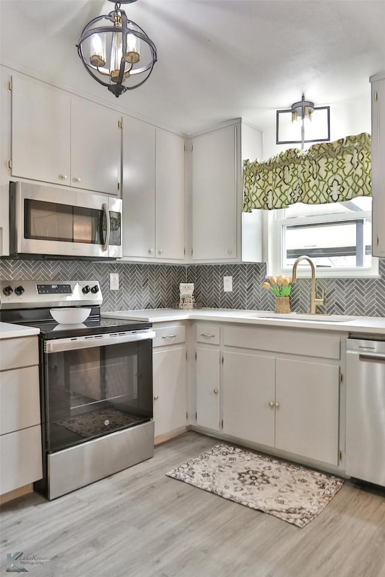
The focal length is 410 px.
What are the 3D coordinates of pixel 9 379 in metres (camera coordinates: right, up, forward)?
(-0.91, -0.46, 2.04)

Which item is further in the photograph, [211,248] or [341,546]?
[211,248]

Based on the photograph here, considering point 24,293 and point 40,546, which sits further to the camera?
point 24,293

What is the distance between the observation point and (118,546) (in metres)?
1.76

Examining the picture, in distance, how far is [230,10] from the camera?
1842mm

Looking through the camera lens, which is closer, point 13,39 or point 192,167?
point 13,39

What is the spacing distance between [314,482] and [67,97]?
2.75m

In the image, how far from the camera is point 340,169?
107 inches

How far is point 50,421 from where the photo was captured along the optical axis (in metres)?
2.15

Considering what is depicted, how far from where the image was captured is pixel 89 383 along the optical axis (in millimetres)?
2328

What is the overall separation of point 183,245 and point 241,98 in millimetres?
1227

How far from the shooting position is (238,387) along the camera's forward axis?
2762mm

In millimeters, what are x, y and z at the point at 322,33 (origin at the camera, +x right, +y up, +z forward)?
(642, 1262, 2014)

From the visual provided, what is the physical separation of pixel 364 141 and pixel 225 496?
229cm

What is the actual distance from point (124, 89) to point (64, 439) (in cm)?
180

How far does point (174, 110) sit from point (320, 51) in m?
1.14

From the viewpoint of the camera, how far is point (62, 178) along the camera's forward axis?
8.39ft

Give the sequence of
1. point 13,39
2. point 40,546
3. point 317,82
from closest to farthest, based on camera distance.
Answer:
point 40,546 < point 13,39 < point 317,82

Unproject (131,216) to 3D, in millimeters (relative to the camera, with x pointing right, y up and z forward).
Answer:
(-449, 533, 2990)

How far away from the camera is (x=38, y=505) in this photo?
208cm

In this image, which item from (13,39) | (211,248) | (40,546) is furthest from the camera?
(211,248)

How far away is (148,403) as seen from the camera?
2674 millimetres

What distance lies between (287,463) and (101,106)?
264cm
